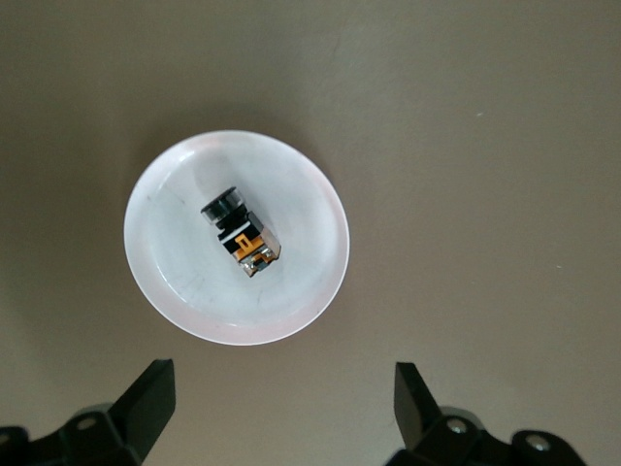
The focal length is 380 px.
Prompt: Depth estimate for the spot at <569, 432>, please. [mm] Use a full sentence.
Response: The distance from the camera to the spot at <569, 432> is 391 mm.

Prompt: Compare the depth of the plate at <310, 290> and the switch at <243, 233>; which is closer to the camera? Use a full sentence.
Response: In the comparison between the plate at <310, 290> and the switch at <243, 233>, the closer to the camera is the switch.

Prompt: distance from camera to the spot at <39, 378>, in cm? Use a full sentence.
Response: From the viewpoint of this photo, the spot at <39, 378> is 36.4 cm away.

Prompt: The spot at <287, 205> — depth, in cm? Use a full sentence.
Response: The spot at <287, 205> lies at roughly 31.4 cm from the camera.

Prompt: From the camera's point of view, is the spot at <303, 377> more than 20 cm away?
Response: yes

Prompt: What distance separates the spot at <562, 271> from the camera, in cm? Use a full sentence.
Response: In camera coordinates, the spot at <562, 271> has a depth of 33.7 cm.

